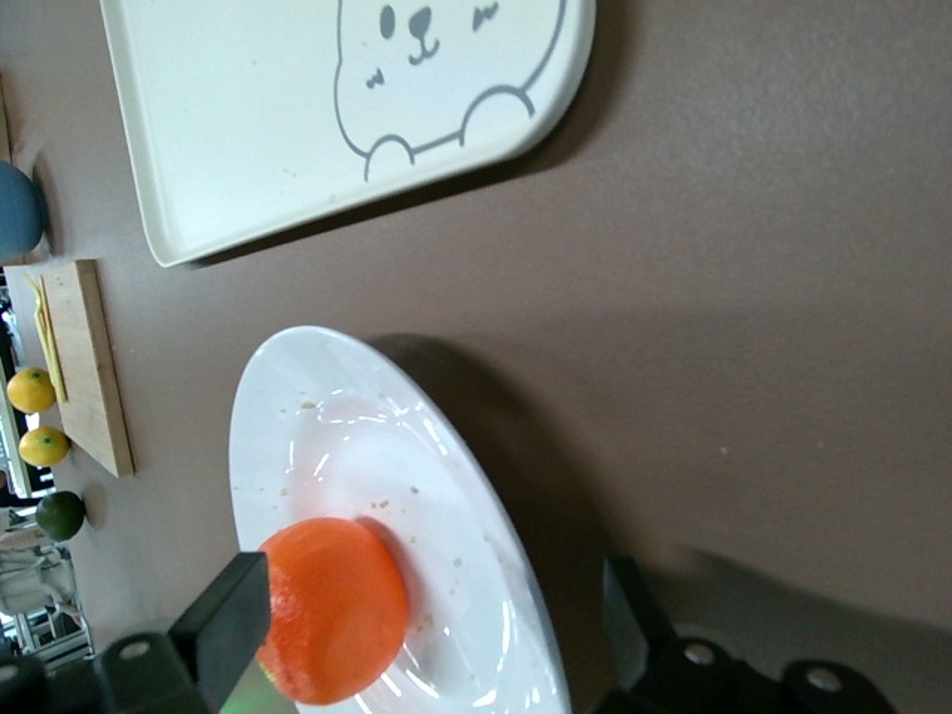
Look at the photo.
Are you pointing at the orange at (338,591) closely enough that the miss is under 3.2 centimetres?
A: No B: Yes
Answer: A
Relative to my gripper, is the plate at (338,438) on the left or the right?
A: left B: right
Answer: A
How far is the plate at (338,438) beyond where the jaws currently end, along the gripper axis?
A: 6.1 centimetres B: 11.0 centimetres
Answer: B
Tell me the along-axis distance from the gripper's tips to the orange at (338,591).
A: 18.5 centimetres B: 10.9 centimetres C: 6.4 centimetres
Answer: C
